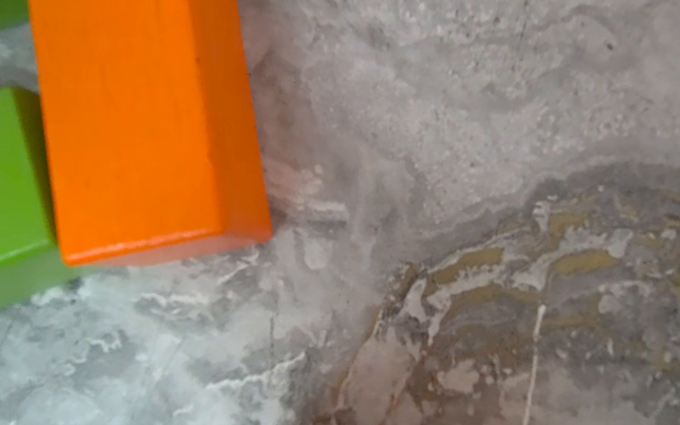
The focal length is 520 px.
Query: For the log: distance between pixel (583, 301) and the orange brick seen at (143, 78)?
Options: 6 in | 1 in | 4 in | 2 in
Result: 4 in
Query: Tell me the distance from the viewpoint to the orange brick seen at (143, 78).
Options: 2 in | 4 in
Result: 4 in
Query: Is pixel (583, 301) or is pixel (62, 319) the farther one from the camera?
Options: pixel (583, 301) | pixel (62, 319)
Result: pixel (62, 319)
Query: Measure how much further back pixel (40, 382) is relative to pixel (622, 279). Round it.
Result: 1 in
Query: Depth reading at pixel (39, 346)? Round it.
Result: 5 in
